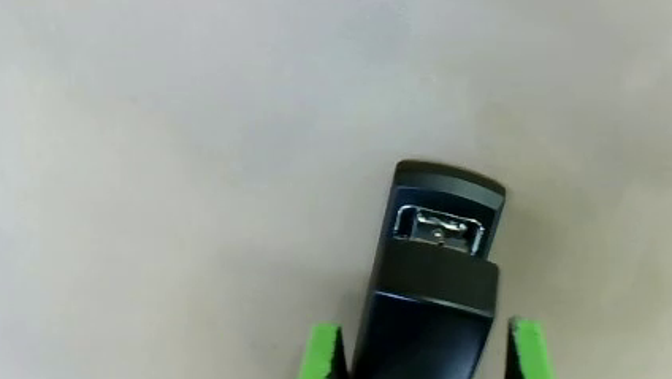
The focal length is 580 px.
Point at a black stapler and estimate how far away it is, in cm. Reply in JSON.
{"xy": [423, 306], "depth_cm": 11.9}
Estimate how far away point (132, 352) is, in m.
0.21
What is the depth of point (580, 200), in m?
0.17
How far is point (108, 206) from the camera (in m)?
0.19
